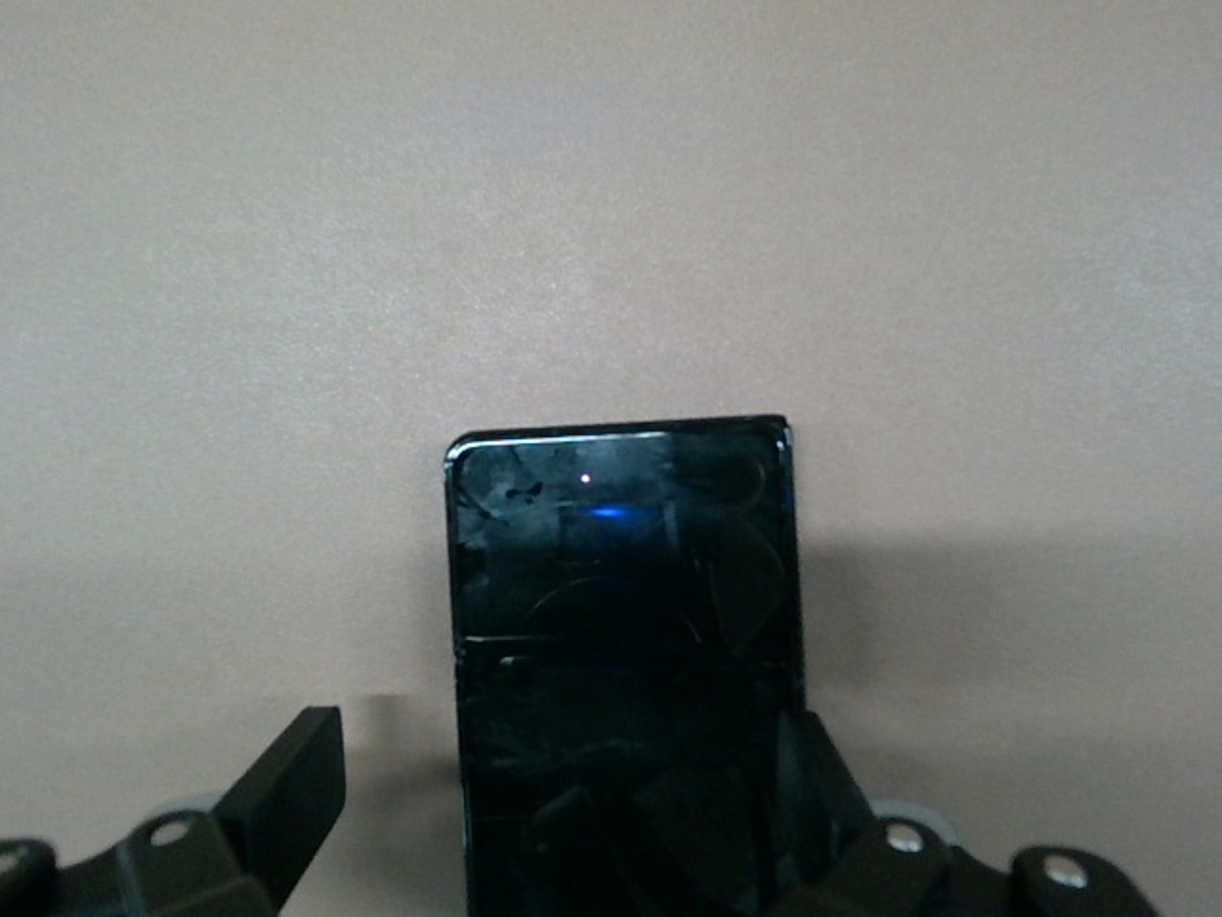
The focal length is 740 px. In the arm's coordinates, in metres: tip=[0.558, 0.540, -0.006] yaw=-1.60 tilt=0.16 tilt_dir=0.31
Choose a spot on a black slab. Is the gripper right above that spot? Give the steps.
Black slab: at (621, 669)
Going straight down, the gripper lands at: (567, 730)
Error right in the picture ≈ 0.013 m
Error up in the picture ≈ 0.017 m
Picture right, in the arm's axes = (cos(yaw), sin(yaw)) = (cos(-1.60), sin(-1.60)) = (-0.029, -1.000)
Picture up, in the arm's axes = (-sin(yaw), cos(yaw)) = (1.000, -0.029)
Move = error right * picture right + error up * picture up = 0.013 * (-0.029, -1.000) + 0.017 * (1.000, -0.029) = (0.017, -0.013) m
New position = tip + move = (0.558, 0.540) + (0.017, -0.013) = (0.575, 0.527) m
Length of the move = sqrt(0.017^2 + (-0.013)^2) = 0.021 m
Lined up (within 0.02 m)? 0.021 >= 0.02, so no
